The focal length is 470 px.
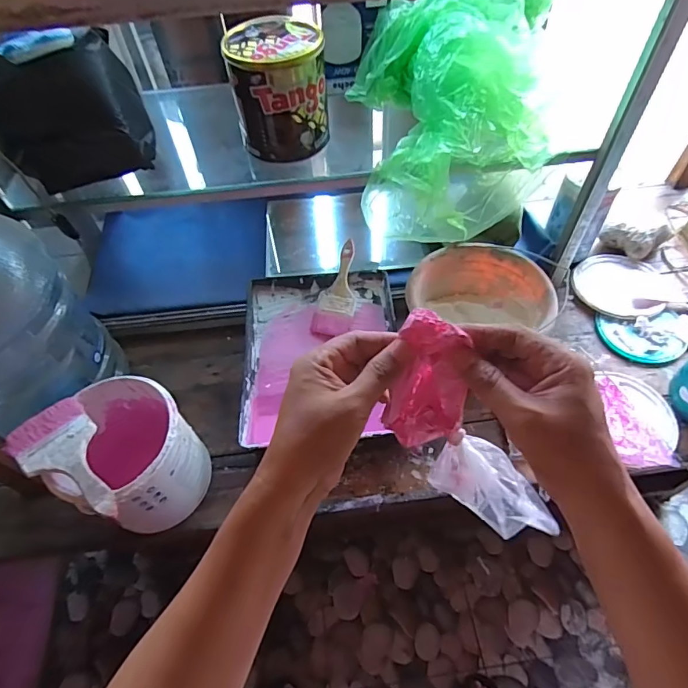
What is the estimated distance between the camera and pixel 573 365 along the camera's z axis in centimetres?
30.4

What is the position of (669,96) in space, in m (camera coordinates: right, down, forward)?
(0.771, -0.587, 1.103)

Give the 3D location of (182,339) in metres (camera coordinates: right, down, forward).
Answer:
(-0.328, -0.009, 0.945)

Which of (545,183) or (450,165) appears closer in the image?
(450,165)

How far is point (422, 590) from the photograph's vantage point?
4.399ft

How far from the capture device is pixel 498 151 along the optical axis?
0.76m

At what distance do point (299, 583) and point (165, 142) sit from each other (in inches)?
48.58

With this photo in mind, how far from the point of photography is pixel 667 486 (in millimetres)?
1395

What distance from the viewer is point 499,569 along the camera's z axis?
136.1 cm

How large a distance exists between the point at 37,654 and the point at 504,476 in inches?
58.49

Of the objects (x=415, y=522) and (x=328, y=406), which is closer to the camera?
(x=328, y=406)

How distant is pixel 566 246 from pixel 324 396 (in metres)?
0.76

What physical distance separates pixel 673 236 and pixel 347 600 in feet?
4.11

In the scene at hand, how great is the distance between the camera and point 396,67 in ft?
2.57

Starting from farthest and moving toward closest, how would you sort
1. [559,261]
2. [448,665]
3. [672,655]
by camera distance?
1. [448,665]
2. [559,261]
3. [672,655]

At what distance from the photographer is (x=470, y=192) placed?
0.74m

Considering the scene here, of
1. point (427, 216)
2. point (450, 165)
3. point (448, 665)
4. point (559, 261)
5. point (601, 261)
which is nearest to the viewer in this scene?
point (450, 165)

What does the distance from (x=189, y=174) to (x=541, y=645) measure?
5.267 ft

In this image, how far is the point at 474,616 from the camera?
1.30m

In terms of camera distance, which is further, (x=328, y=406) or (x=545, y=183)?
(x=545, y=183)

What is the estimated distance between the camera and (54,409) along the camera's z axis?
64.4cm

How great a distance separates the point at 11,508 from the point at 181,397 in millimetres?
326

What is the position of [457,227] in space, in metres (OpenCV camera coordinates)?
(0.191, -0.197, 0.786)
